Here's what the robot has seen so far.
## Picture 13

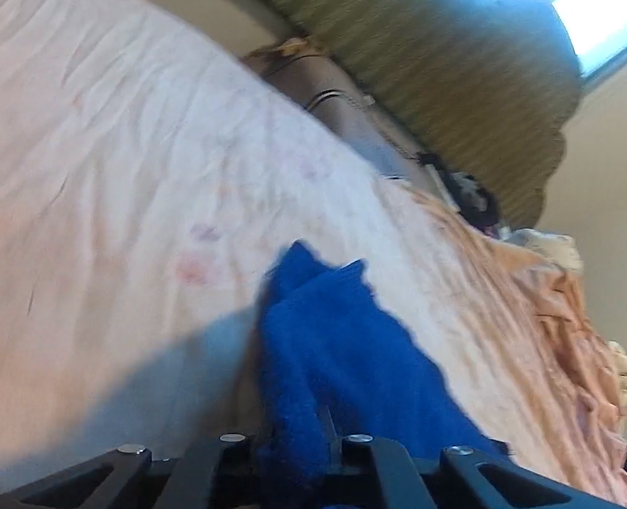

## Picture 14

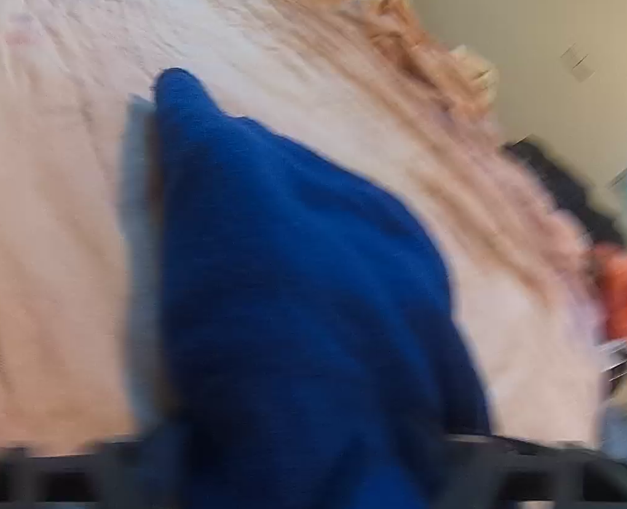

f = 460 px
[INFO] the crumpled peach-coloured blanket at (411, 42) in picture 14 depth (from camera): 0.99 m
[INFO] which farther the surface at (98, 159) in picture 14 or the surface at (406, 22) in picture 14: the surface at (406, 22) in picture 14
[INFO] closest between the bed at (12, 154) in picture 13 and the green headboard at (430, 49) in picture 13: the bed
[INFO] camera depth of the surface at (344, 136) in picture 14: 0.46 m
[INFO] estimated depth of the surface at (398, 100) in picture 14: 0.74 m
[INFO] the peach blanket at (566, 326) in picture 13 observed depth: 0.89 m
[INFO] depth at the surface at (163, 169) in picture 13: 0.25 m
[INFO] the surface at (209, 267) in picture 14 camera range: 0.15 m
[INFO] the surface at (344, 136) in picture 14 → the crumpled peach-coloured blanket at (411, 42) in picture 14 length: 0.67 m
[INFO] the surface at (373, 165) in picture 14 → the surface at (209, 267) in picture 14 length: 0.34 m
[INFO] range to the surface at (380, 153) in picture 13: 0.96 m
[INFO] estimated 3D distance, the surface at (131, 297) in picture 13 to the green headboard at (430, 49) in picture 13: 1.50 m
